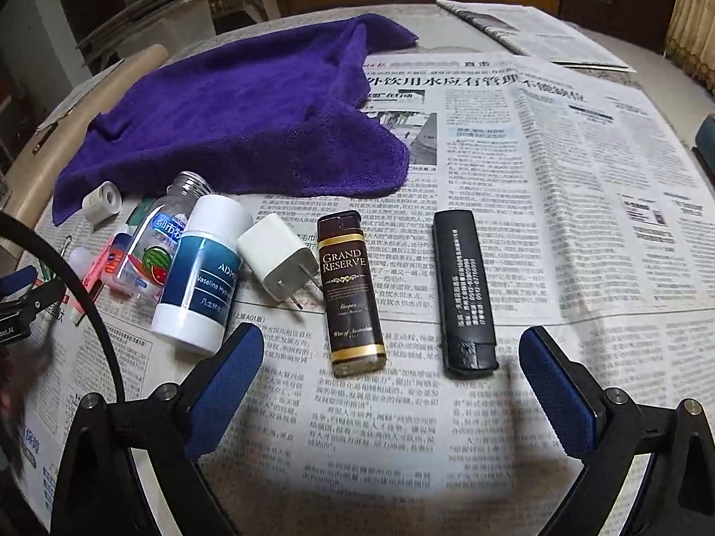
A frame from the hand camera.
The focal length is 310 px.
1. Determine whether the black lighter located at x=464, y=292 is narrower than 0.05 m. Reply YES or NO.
YES
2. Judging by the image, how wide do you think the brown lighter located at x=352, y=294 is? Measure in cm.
2.3 cm
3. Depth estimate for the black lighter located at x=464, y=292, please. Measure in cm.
13.0 cm
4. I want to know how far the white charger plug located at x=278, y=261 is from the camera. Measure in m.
0.128 m
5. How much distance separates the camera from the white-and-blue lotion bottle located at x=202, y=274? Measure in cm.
12.0 cm
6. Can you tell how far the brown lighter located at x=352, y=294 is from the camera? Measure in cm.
13.4 cm
